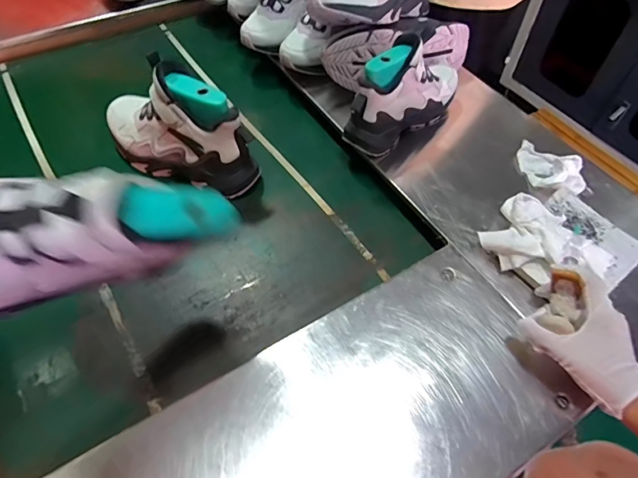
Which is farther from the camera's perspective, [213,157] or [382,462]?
[213,157]

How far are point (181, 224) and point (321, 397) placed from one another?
9.34 inches

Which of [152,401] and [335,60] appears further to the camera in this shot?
[335,60]

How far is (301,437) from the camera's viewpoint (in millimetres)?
411

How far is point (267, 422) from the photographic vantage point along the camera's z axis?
41.9 cm

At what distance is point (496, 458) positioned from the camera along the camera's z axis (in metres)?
0.401

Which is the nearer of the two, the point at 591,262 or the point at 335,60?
the point at 591,262

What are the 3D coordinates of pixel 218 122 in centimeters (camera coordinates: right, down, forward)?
(-12.9, -15.1, 54.6)

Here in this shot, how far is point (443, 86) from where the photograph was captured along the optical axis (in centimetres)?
64.5

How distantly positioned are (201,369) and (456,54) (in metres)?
0.660

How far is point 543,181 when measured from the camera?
0.585 meters

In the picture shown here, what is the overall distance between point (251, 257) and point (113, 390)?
218 millimetres

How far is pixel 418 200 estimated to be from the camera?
58.5cm

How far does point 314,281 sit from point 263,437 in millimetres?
199

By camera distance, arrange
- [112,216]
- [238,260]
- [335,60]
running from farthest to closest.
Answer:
[335,60] → [238,260] → [112,216]

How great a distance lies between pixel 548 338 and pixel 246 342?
331 mm

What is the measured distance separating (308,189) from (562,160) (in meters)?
0.379

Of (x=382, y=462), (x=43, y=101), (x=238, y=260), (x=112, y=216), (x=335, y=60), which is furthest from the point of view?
(x=43, y=101)

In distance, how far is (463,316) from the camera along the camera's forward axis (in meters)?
0.484

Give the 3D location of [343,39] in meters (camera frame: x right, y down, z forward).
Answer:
(0.040, -0.311, 0.650)

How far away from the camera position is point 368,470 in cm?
40.4

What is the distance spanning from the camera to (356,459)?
409mm

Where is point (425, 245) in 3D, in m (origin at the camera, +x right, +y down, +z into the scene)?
(0.152, 0.009, 0.588)
